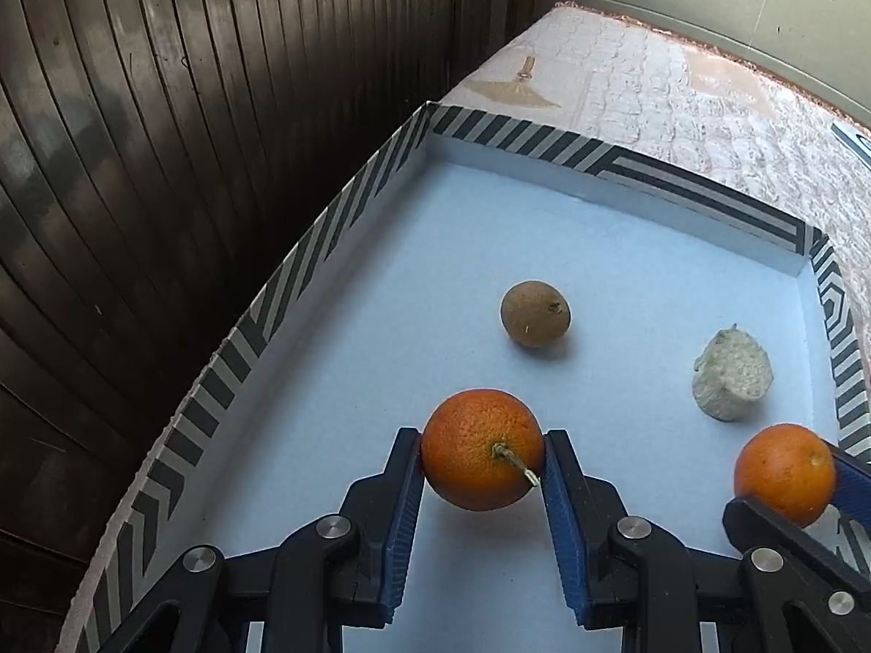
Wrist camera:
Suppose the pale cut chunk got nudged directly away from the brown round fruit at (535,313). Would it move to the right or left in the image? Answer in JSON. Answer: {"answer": "right"}
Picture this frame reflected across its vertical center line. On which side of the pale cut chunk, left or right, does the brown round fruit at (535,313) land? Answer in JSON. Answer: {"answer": "right"}
